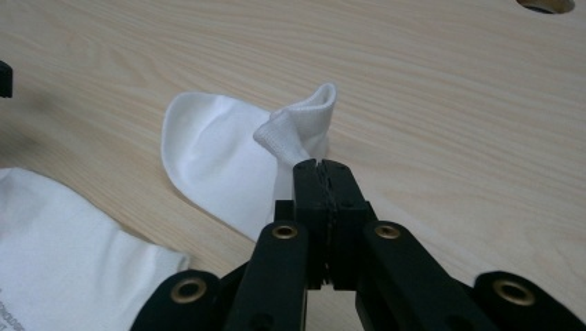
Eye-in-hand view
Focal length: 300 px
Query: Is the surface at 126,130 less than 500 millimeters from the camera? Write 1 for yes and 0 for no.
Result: 1
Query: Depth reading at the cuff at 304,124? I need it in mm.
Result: 118 millimeters
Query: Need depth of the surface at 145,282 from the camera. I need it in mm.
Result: 148 millimeters
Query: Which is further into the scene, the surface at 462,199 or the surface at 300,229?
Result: The surface at 462,199
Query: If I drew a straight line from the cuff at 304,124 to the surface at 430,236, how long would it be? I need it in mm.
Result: 98 millimeters
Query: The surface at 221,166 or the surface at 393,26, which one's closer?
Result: The surface at 221,166
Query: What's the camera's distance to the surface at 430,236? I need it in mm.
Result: 161 millimeters
